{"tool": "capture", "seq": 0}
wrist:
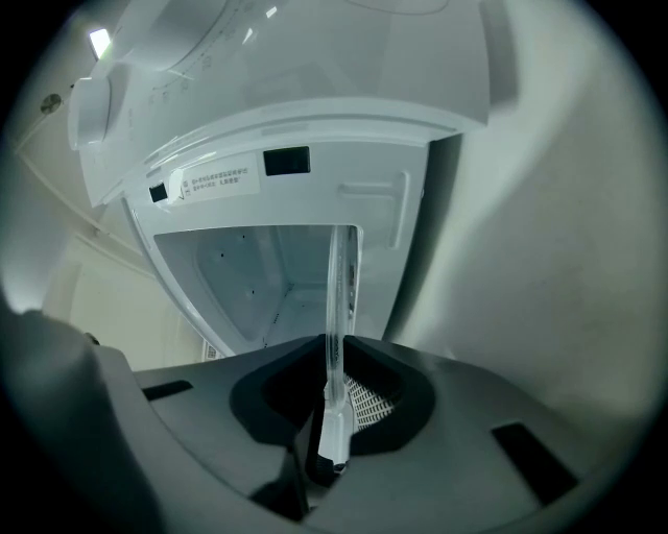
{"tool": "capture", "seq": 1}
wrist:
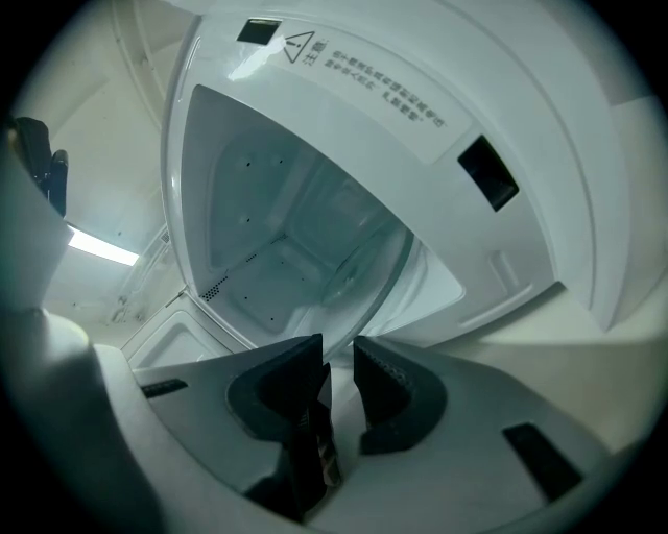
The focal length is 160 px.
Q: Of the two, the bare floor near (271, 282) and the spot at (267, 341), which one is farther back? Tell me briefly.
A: Farther: the bare floor near (271, 282)
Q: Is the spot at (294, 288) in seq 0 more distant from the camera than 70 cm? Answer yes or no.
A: no
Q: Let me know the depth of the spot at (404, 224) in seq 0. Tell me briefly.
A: 7.7 cm or so.
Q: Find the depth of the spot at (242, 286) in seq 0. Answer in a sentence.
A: That's 26.4 cm.
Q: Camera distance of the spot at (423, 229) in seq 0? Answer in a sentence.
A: That's 9.9 cm.
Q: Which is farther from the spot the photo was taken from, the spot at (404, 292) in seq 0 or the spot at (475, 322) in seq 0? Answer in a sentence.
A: The farther one is the spot at (404, 292) in seq 0.
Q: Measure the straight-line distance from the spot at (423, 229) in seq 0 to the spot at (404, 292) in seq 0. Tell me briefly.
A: Approximately 5.8 cm.
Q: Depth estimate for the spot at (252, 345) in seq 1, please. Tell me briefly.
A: Somewhere near 22.3 cm.
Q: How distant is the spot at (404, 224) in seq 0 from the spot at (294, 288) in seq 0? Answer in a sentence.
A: I'd say 41.3 cm.
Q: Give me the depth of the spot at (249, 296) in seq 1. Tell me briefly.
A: 27.7 cm, roughly.
